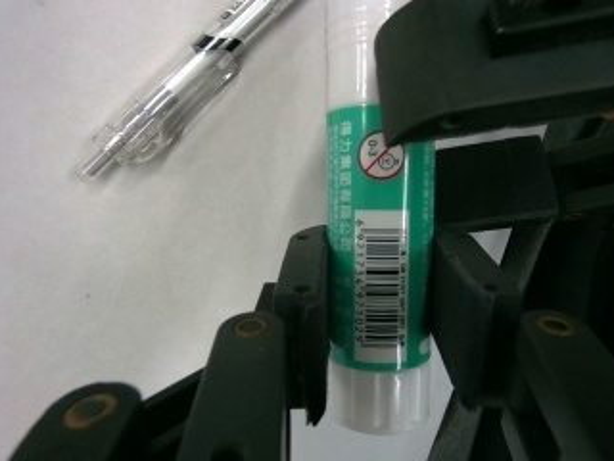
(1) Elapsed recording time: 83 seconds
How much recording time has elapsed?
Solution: 83 seconds
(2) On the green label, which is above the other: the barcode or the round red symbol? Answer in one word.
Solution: Symbol
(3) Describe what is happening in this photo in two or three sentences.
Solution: A black mechanical gripper is holding a glue stick with a green label that carries a barcode and a round red warning symbol. A clear pen lies nearby on a plain white surface.
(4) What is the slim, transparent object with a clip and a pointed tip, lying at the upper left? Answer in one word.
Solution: Pen
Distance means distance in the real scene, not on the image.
(5) If I drew a straight line from pixel (340, 27) to pixel (302, 64), how long would it be? Use a full sentence.
Solution: The segment joining pixel (340, 27) and pixel (302, 64) has a length of 7.8 centimetres.
(6) Please report the distance between the lens and the glue stick at (378, 239). Use a full sentence.
Solution: The z-distance from the camera to the glue stick at (378, 239) is 7.5 centimetres.
(7) From the glue stick at (378, 239), how far is pixel (528, 141)? Use a full sentence.
Solution: The actual distance between the glue stick at (378, 239) and pixel (528, 141) is close to 6.7 centimetres.
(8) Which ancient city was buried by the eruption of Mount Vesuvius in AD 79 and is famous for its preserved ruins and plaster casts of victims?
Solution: Pompeii
(9) Depth reading at pixel (319, 191)? Tell me briefly.
Solution: In camera coordinates, pixel (319, 191) has a depth of 15.5 centimetres.
